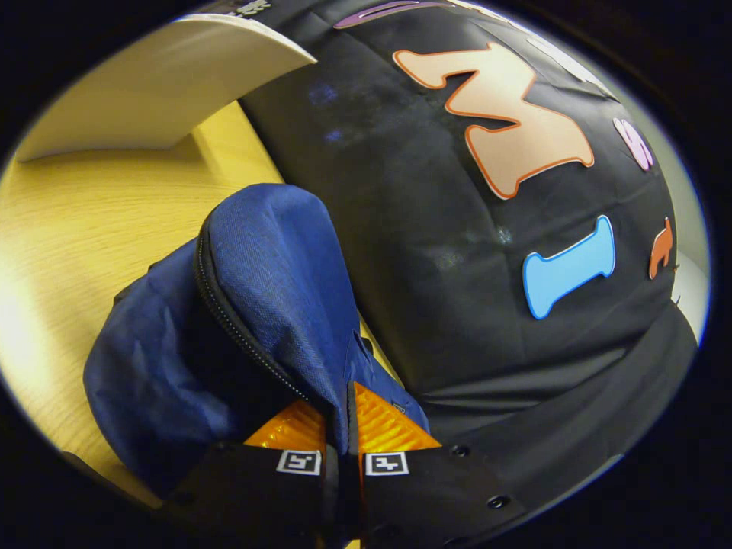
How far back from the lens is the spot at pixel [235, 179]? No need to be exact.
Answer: 270mm
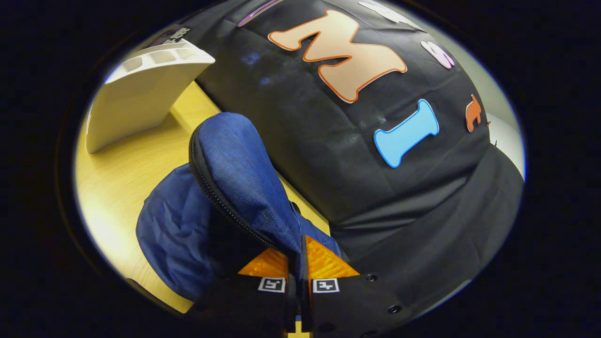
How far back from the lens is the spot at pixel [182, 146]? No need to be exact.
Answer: 234mm
